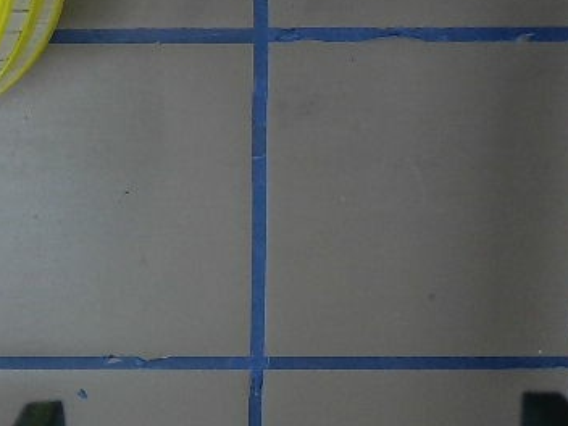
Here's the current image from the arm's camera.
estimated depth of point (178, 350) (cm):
56.0
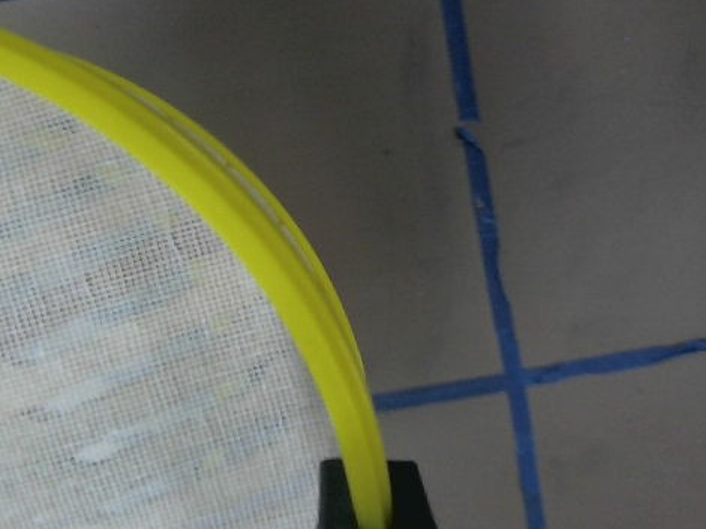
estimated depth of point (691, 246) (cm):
36.2
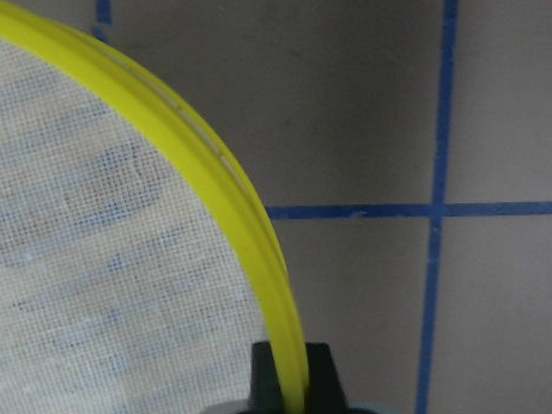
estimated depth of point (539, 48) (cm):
39.9
